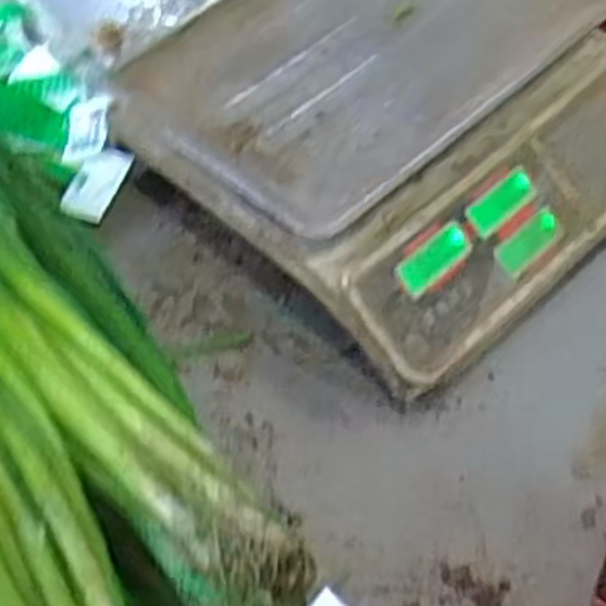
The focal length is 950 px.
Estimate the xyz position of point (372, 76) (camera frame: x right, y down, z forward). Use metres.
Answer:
(0.050, -0.166, 0.707)

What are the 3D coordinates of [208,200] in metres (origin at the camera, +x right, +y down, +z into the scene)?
(-0.068, -0.074, 0.681)

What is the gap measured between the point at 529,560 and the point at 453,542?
46 mm

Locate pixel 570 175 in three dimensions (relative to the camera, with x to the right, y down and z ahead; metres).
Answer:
(0.194, -0.093, 0.712)

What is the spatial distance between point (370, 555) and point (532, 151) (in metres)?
0.31

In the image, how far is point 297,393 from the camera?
0.67 m

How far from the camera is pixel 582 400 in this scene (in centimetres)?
67.6

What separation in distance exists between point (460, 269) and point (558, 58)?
0.19 m

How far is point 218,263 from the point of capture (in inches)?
29.56

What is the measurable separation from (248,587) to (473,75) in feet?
1.39

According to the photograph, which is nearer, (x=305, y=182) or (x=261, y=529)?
(x=261, y=529)

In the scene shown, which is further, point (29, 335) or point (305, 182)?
point (305, 182)

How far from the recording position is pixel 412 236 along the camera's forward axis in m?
0.65

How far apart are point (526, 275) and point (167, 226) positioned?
0.931ft

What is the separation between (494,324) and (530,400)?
5.8cm

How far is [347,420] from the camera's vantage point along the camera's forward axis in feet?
2.15

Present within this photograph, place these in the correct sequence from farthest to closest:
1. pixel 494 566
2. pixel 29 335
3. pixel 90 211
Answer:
1. pixel 90 211
2. pixel 494 566
3. pixel 29 335

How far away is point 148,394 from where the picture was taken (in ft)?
1.74

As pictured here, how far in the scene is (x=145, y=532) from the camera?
0.50 meters

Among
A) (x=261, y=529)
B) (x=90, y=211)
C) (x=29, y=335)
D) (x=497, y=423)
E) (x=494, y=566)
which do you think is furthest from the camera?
(x=90, y=211)

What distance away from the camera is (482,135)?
70.0 centimetres

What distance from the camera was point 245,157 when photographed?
65.2 cm

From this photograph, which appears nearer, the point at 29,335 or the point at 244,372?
the point at 29,335
